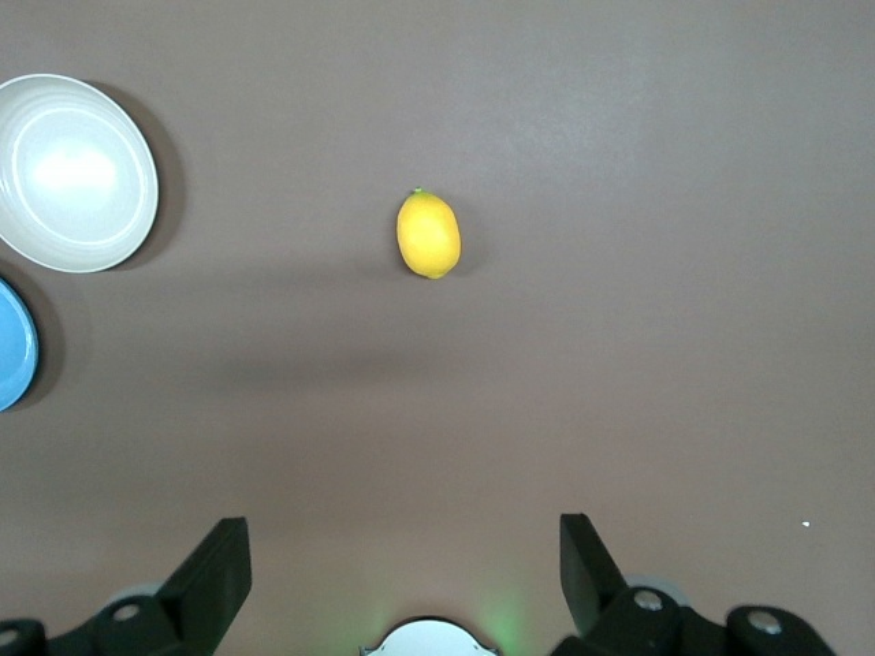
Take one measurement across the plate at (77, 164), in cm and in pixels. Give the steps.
True span ≈ 19.9 cm
Edges: (79, 81), (79, 272)
Apparent span = 272 - 81 = 191 px
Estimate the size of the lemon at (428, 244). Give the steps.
True span ≈ 8.4 cm
Edges: (428, 193), (428, 278)
Apparent span = 278 - 193 = 85 px
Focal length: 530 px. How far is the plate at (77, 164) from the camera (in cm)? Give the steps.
Distance from the camera = focal length · true span / apparent span = 530 · 19.9 / 191 = 55.2 cm
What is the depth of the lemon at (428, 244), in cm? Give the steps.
Distance from the camera = focal length · true span / apparent span = 530 · 8.4 / 85 = 52.4 cm
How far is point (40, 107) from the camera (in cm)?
54.7
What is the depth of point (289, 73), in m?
0.540
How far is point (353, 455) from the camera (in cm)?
64.4
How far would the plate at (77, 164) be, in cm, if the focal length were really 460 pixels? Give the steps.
Distance from the camera = focal length · true span / apparent span = 460 · 19.9 / 191 = 47.9 cm
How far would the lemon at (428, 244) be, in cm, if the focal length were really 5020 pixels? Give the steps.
Distance from the camera = focal length · true span / apparent span = 5020 · 8.4 / 85 = 496.1 cm
